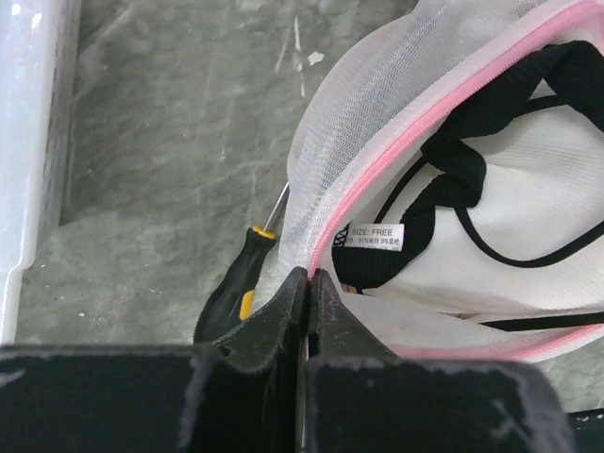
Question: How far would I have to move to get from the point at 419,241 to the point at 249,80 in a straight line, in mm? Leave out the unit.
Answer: 132

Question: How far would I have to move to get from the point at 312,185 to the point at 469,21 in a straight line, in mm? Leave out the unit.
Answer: 83

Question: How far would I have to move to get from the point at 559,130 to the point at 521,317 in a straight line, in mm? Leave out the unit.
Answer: 77

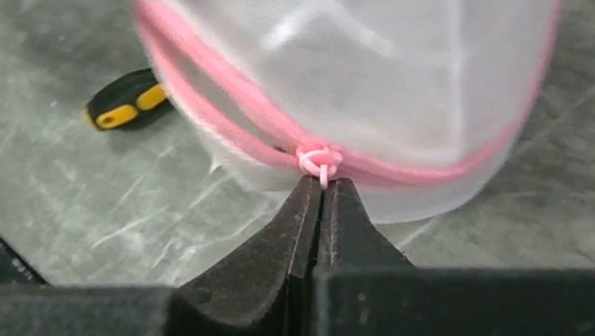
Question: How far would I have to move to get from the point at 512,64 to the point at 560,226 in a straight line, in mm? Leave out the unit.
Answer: 119

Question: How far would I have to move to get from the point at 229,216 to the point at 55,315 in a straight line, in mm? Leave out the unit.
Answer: 276

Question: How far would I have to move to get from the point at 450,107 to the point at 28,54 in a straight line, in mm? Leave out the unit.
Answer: 330

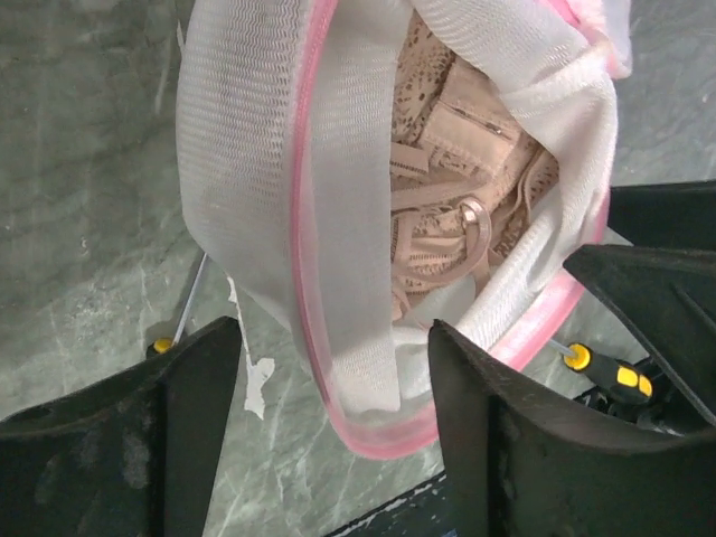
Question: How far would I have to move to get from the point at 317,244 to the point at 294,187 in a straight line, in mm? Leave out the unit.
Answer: 22

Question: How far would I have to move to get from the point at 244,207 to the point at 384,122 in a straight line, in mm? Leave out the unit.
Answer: 48

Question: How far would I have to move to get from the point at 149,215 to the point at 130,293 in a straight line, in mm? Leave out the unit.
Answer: 32

